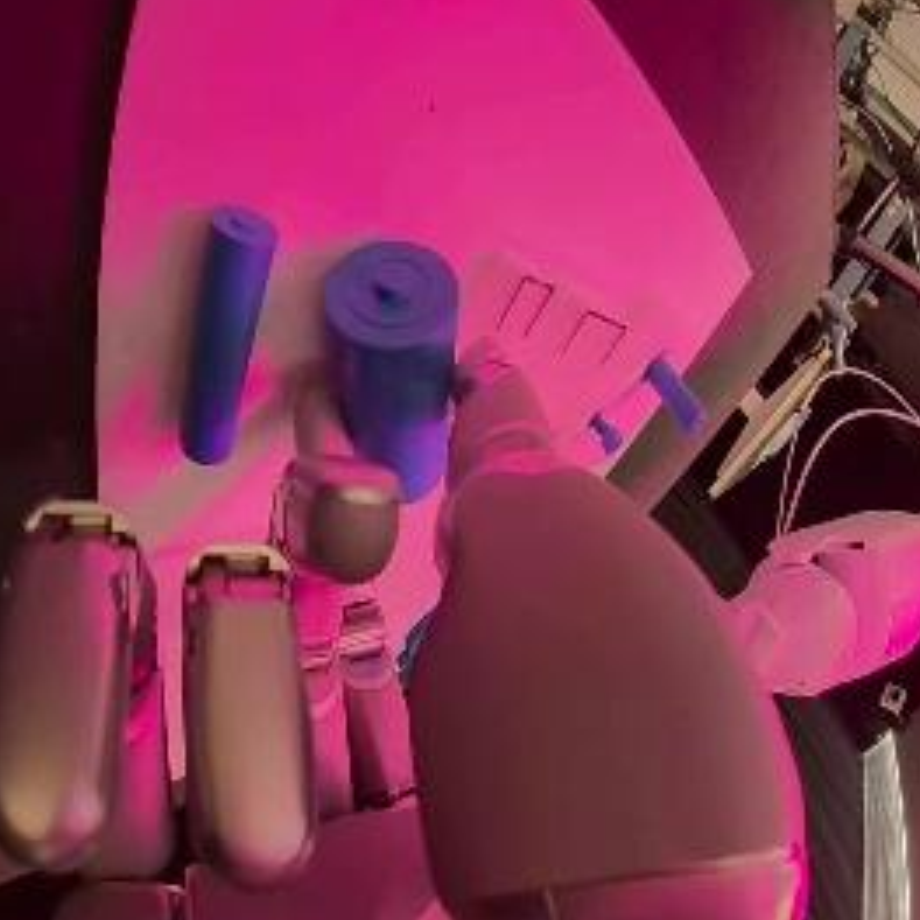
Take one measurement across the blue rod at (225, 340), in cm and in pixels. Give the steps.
Physical size: about 4.9 cm
Edge pixels: (207, 464), (244, 212)
Size in pixels = sqrt((244 - 207)^2 + (464 - 212)^2) = 255 px
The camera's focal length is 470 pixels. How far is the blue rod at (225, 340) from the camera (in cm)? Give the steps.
Distance = focal length * physical size / size in pixels = 470 * 4.9 / 255 = 9.0 cm
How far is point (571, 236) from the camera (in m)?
0.152
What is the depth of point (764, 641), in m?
0.309
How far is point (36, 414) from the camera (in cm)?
8.8
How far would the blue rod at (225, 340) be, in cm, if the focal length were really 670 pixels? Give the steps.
Distance = focal length * physical size / size in pixels = 670 * 4.9 / 255 = 12.9 cm
